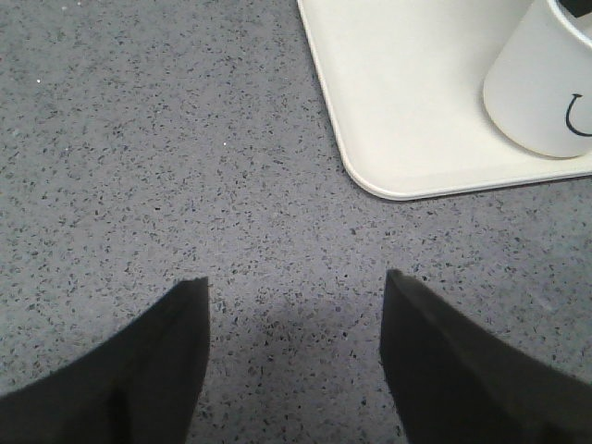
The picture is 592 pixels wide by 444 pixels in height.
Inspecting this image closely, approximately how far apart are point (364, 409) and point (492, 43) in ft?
0.942

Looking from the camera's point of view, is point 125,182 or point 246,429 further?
point 125,182

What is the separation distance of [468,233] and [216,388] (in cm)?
16.6

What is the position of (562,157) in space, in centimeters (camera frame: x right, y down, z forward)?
(17.7, -2.9, 30.5)

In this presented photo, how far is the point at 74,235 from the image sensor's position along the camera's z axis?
0.252 metres

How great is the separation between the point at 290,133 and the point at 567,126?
0.169m

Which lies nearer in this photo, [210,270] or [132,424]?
[132,424]

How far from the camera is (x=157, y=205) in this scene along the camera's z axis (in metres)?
0.265

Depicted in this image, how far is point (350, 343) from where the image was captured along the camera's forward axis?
23.4 centimetres

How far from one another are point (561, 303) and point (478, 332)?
0.204 meters

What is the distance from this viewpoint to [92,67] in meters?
0.314

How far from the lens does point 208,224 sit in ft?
0.858

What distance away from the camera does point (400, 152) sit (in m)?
0.296

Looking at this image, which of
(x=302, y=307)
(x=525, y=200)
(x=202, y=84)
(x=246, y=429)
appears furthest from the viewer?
(x=202, y=84)

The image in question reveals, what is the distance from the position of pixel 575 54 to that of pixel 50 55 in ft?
1.071

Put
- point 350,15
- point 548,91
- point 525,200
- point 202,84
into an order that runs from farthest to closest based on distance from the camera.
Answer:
point 350,15
point 202,84
point 525,200
point 548,91

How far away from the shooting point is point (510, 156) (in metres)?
0.302

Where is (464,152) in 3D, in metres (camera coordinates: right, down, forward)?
(0.111, -0.033, 0.301)

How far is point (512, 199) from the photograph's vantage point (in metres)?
0.287

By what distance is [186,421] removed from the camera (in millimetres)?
100

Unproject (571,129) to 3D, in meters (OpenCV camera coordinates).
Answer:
(0.166, -0.044, 0.277)

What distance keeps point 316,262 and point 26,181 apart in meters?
0.175

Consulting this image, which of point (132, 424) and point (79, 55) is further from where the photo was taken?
point (79, 55)
